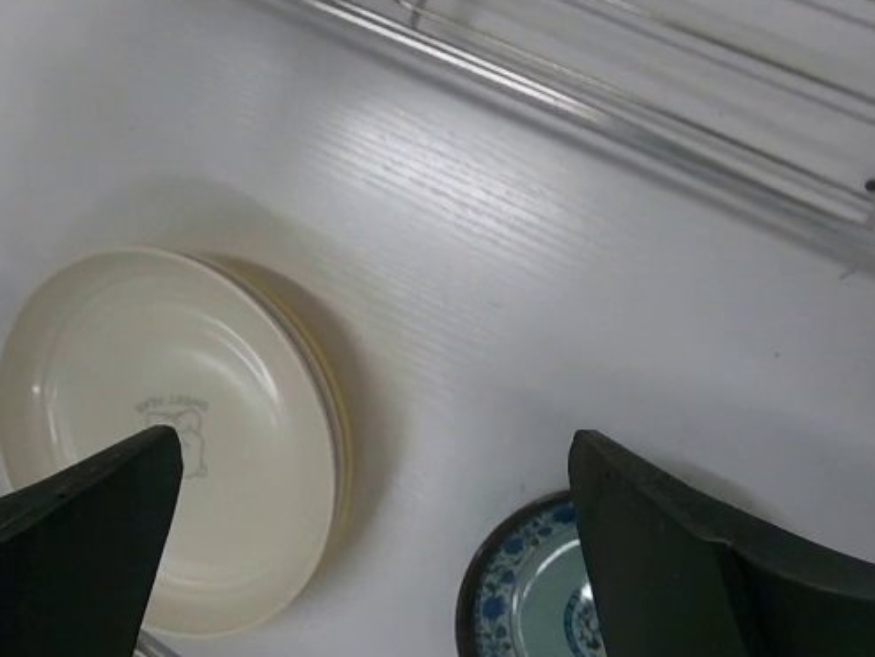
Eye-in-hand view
How far is the blue-patterned plate near (528,629) in front of your fingers, counting only the direction they point? Measure in millimetres.
31 mm
The cream plate near (137,340) — left of the gripper or not?
yes
how far ahead along the gripper direction is the cream plate near (137,340)
Measure in millimetres.
150 mm
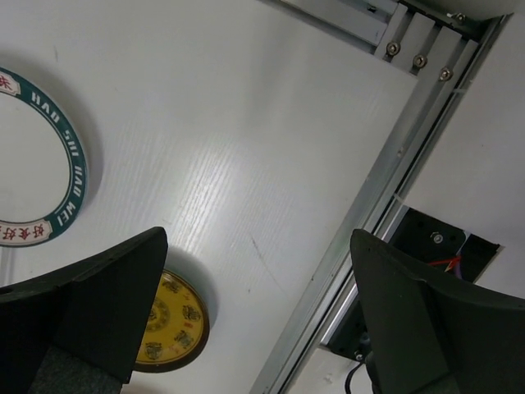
How far is the tan plate near (177,328) in front of your fingers, counting only the direction they point? Measure in millimetres.
41 mm
The tan plate near (177,328) — left of the gripper or not?
yes
